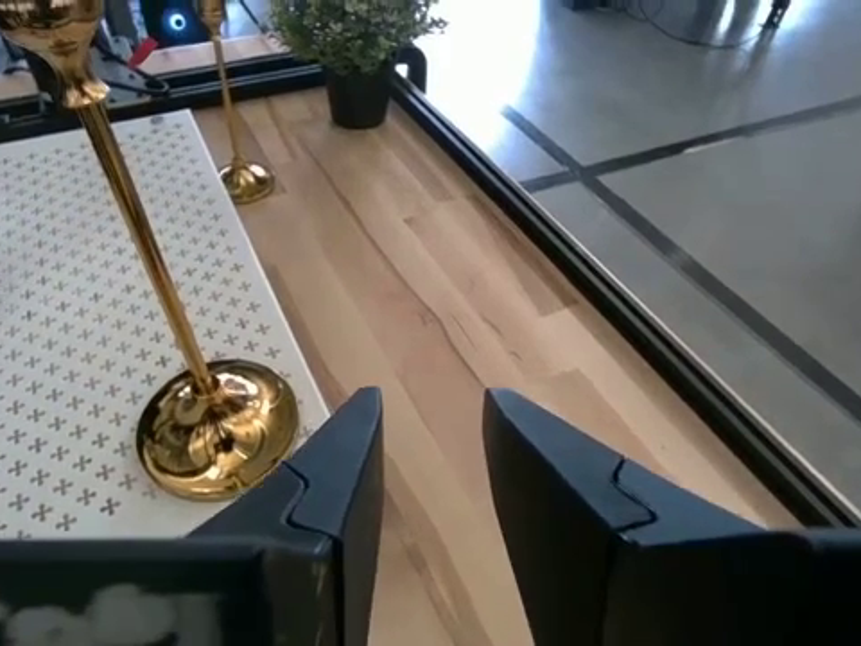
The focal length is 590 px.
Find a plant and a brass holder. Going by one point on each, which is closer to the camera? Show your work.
Plant: at (343, 34), depth ≈ 55.0 cm
Brass holder: at (219, 415), depth ≈ 23.0 cm
Comparison: 23.0 < 55.0
Closer to the camera: brass holder
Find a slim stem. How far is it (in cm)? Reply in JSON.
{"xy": [92, 113], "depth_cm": 14.4}
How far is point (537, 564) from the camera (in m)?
0.081
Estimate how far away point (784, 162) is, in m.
2.148
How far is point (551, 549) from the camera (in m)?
0.076
